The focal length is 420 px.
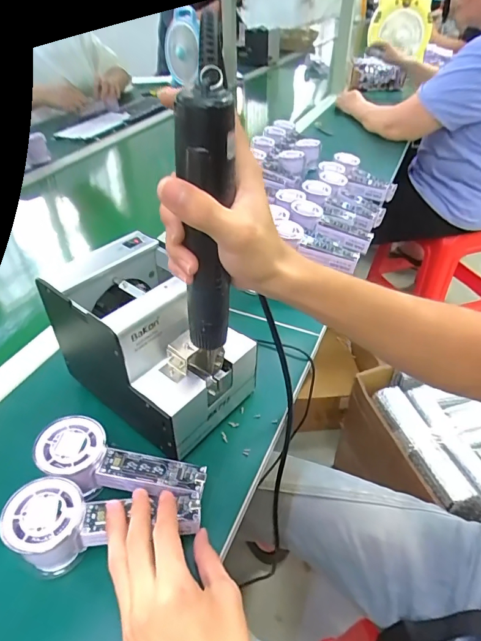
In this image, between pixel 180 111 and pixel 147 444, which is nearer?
pixel 180 111

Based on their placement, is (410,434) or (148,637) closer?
(148,637)

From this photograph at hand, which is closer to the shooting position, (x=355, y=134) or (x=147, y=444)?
(x=147, y=444)

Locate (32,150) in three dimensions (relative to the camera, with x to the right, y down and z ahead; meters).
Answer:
(-0.547, -0.448, 1.103)

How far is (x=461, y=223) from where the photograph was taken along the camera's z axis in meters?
1.292

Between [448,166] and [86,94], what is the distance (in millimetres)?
1208

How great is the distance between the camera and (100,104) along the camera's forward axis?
147.8 cm

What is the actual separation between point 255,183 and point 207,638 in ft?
0.969

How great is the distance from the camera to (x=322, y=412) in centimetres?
127.6

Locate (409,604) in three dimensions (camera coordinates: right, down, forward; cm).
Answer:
(19.2, 32.2, 46.6)

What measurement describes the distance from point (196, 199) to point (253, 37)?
8.287ft

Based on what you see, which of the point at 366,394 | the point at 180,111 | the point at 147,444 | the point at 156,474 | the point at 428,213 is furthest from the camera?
the point at 428,213

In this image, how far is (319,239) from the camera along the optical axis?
669 mm

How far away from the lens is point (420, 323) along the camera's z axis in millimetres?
354

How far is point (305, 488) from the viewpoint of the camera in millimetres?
582

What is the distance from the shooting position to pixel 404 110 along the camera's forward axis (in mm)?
1083

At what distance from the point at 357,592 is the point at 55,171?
1173 mm

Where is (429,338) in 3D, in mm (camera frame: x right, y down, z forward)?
(162, 16, 354)

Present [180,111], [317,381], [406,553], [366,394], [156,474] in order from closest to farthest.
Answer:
[180,111] < [156,474] < [406,553] < [366,394] < [317,381]

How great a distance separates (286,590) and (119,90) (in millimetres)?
1687

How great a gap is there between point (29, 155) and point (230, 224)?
1.070 metres

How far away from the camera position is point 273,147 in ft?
3.297

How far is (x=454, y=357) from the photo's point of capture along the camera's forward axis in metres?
0.354
